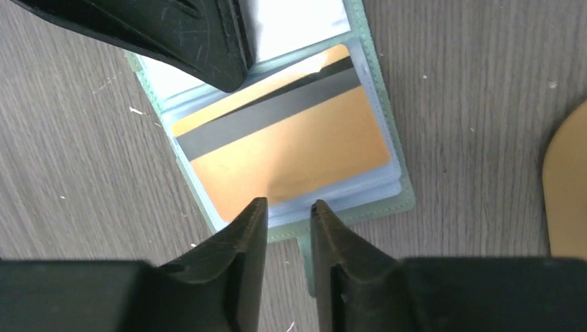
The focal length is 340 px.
Input: Given pixel (329,303) and pixel (555,201), return the one farther from the camera. Answer in a sentence.
Output: Given pixel (329,303) and pixel (555,201), the farther one from the lens is pixel (555,201).
Input: I need the actual distance from pixel (329,303) to pixel (158,20), not the on-screen one. Measure in metres. A rough figure will do. Answer in a sentence.
Output: A string stretched from pixel (329,303) to pixel (158,20) would measure 0.10 m.
Input: Along the viewing direction, how far away is pixel (536,0) (metres)? A rough figure will do. Answer in a sentence.
Output: The camera depth at pixel (536,0) is 0.13 m.
Input: hey which is further back, pixel (360,180) or pixel (158,20)
Answer in a sentence.
Output: Looking at pixel (360,180) and pixel (158,20), the one further back is pixel (360,180).
Input: I'm wondering how far pixel (555,201) is from pixel (536,0). Measure in metres. A rough figure will do. Answer in a sentence.
Output: In the real scene, pixel (536,0) and pixel (555,201) are separated by 0.08 m, point to point.
